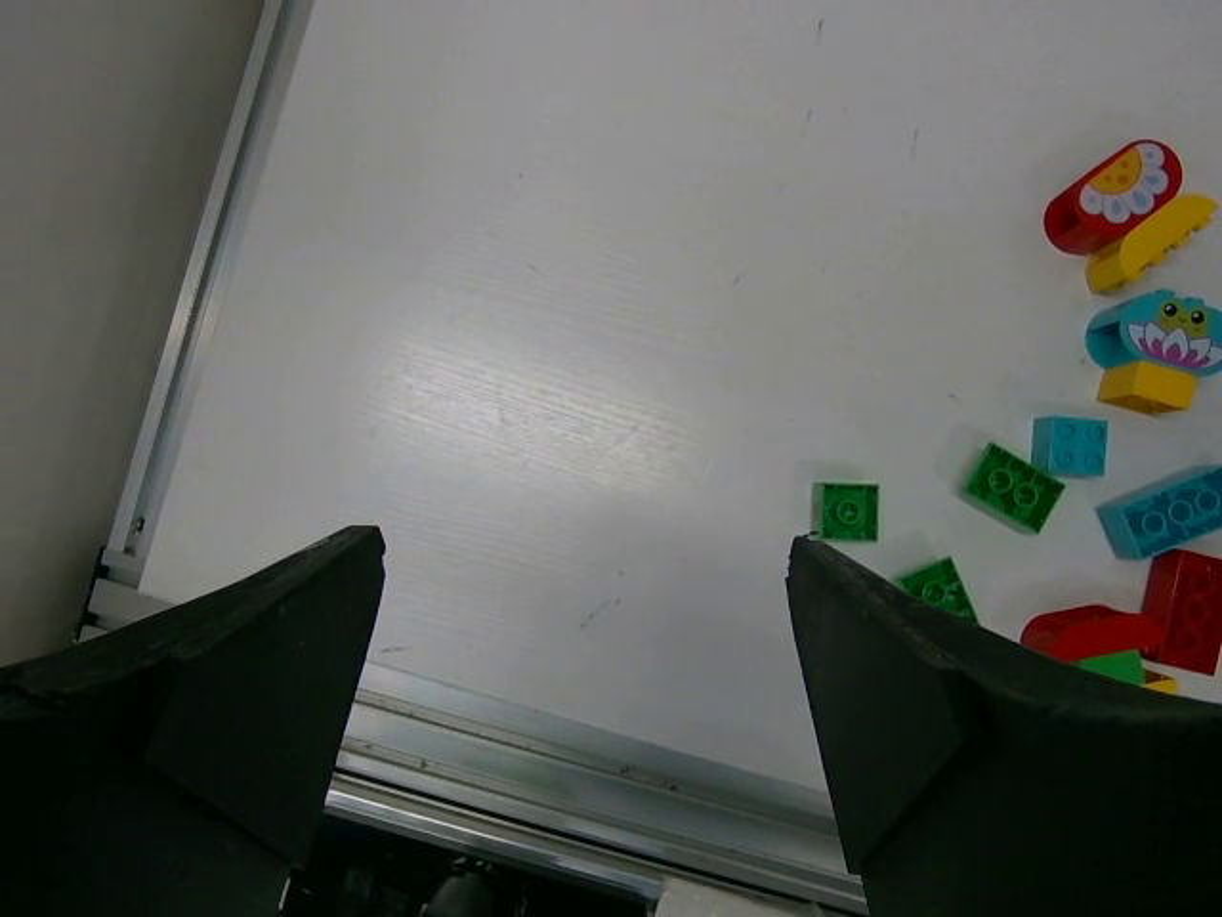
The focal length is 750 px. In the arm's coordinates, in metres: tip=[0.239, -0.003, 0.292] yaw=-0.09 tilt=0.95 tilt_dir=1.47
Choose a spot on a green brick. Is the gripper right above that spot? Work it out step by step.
Green brick: at (1007, 486)
Where the gripper would land: (599, 529)
Offset right in the image ≈ 0.225 m
Offset up in the image ≈ 0.024 m
Image right, in the arm's axes = (cos(yaw), sin(yaw)) = (cos(-0.09), sin(-0.09)) = (0.996, -0.090)
Image up, in the arm's axes = (-sin(yaw), cos(yaw)) = (0.090, 0.996)
Move = offset right × image right + offset up × image up = 0.225 × (0.996, -0.090) + 0.024 × (0.090, 0.996) = (0.226, 0.004) m
Target = tip + move = (0.239, -0.003) + (0.226, 0.004) = (0.465, 0.001) m
Length of the move = √(0.226² + 0.004²) = 0.226 m
Lined up (within 0.02 m)? 0.226 ≥ 0.02, so no
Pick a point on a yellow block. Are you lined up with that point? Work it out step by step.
Yellow block: at (1142, 386)
Where the gripper would land: (599, 529)
Offset right in the image ≈ 0.293 m
Offset up in the image ≈ 0.077 m
Image right, in the arm's axes = (cos(yaw), sin(yaw)) = (cos(-0.09), sin(-0.09)) = (0.996, -0.090)
Image up, in the arm's axes = (-sin(yaw), cos(yaw)) = (0.090, 0.996)
Move = offset right × image right + offset up × image up = 0.293 × (0.996, -0.090) + 0.077 × (0.090, 0.996) = (0.299, 0.050) m
Target = tip + move = (0.239, -0.003) + (0.299, 0.050) = (0.538, 0.047) m
Length of the move = √(0.299² + 0.050²) = 0.303 m
Lined up (within 0.02 m)? 0.303 ≥ 0.02, so no
